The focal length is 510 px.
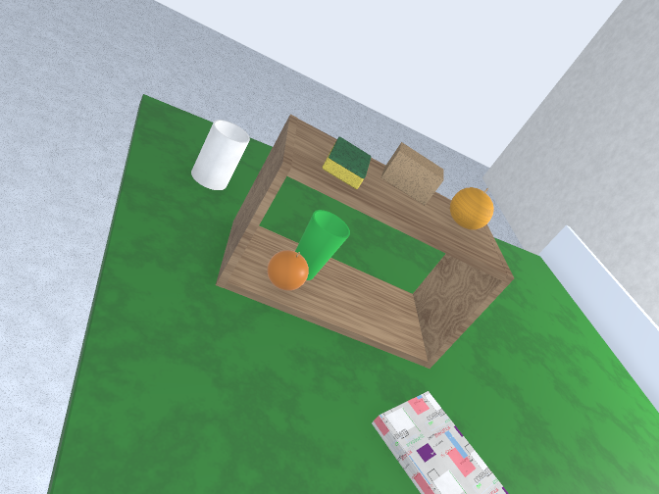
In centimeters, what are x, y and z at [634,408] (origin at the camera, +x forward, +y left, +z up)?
(121.0, -74.8, -39.5)

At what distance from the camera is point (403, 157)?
0.807 meters

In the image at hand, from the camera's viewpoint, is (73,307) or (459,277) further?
(73,307)

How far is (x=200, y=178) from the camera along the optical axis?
987 mm

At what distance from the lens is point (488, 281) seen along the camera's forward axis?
0.832m

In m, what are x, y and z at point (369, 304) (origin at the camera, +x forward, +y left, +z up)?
(0.946, -0.074, -0.106)

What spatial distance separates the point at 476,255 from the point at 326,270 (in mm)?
294

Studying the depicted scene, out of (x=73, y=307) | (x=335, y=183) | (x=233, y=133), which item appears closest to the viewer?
(x=335, y=183)

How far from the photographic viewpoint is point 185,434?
585 mm

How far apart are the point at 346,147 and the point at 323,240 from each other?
0.523ft

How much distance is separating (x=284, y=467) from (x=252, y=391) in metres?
0.107

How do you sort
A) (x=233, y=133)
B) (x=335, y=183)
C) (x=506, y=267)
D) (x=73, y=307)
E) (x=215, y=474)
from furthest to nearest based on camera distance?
1. (x=73, y=307)
2. (x=233, y=133)
3. (x=506, y=267)
4. (x=335, y=183)
5. (x=215, y=474)

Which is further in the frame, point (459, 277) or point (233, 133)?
point (233, 133)

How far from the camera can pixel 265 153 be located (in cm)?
123.9

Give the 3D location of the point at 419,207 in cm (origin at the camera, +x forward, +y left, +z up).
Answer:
(81.9, -14.6, 6.5)

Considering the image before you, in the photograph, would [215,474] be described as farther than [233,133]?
No

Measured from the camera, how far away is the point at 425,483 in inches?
26.76

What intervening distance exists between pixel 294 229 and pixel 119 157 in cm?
176.4

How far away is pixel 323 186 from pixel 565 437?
27.43 inches

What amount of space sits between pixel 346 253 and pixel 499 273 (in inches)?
14.43

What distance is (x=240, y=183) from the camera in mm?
1070

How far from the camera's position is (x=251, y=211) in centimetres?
77.1

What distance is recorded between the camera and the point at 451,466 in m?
0.722
